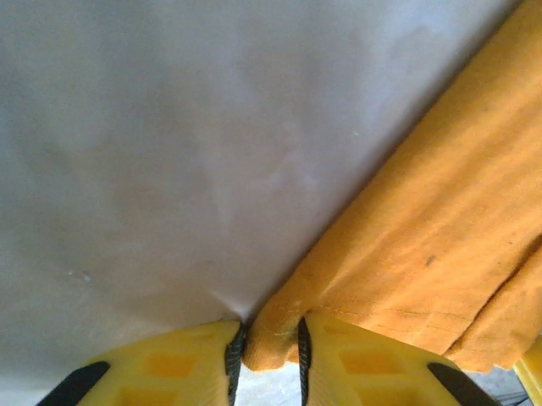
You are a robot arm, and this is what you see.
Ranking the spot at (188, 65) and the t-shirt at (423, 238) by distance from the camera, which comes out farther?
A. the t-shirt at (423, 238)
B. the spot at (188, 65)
A.
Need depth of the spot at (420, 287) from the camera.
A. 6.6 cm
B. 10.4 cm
B.
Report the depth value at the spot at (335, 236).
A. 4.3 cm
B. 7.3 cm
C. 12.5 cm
B.
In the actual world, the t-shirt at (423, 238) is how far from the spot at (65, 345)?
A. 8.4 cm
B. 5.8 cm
A.
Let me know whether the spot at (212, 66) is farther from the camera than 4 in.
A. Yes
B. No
B.
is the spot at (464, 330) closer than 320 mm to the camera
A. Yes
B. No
A.
